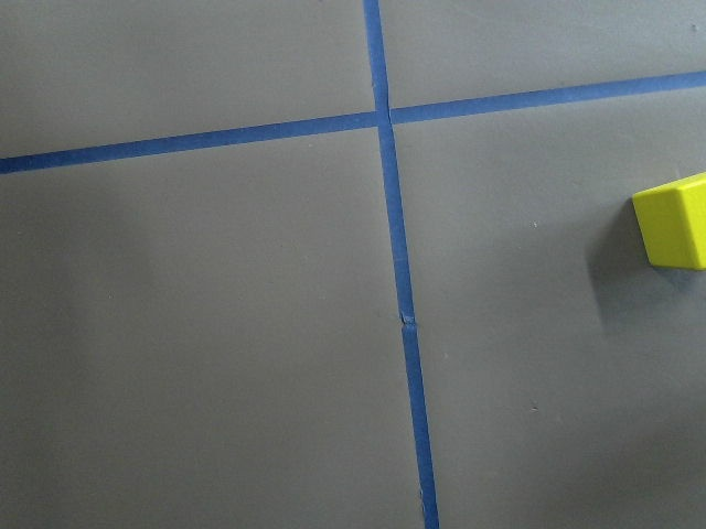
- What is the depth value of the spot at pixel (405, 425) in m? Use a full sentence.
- The distance from the camera to the spot at pixel (405, 425) comes out to 0.340 m.
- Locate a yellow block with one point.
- (673, 220)
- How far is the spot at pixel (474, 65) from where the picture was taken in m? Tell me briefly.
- The depth at the spot at pixel (474, 65) is 0.328 m.
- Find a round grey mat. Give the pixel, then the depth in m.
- I don't see a round grey mat.
